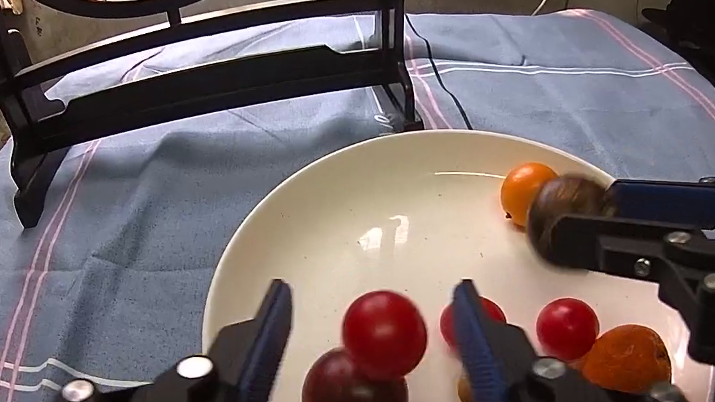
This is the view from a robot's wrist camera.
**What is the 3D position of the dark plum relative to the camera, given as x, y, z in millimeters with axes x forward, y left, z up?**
133, 6, -76

